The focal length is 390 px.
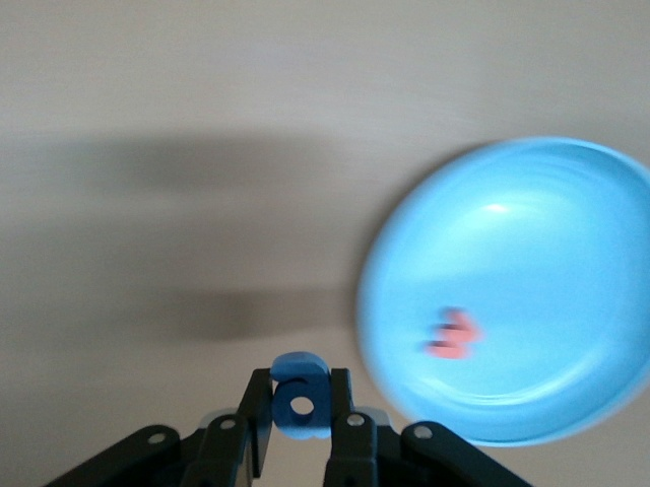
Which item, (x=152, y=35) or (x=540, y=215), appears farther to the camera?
(x=540, y=215)

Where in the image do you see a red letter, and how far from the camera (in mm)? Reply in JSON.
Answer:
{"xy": [451, 335], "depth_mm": 253}

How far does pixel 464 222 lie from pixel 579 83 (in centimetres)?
10.5

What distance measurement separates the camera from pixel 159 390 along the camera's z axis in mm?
257

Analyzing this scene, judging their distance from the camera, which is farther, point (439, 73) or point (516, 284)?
point (516, 284)

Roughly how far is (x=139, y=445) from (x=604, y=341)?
0.285 metres

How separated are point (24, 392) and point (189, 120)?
0.204 meters

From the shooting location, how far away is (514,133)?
0.234 metres

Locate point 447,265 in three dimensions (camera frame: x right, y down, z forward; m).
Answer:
(0.075, 0.013, 0.246)

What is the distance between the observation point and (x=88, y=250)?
23.1 cm

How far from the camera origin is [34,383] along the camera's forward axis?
9.79 inches

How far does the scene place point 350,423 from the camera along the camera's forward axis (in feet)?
0.377

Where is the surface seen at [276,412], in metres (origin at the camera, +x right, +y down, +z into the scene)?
(-0.018, 0.061, 0.143)

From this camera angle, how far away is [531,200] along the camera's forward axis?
0.786ft

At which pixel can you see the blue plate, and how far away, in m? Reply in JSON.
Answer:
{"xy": [569, 397], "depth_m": 0.264}

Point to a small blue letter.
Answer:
[299,399]

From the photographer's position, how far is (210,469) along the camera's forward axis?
0.089m

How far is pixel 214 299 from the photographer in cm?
24.5

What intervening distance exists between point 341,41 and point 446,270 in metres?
0.148

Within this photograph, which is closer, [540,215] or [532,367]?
[540,215]
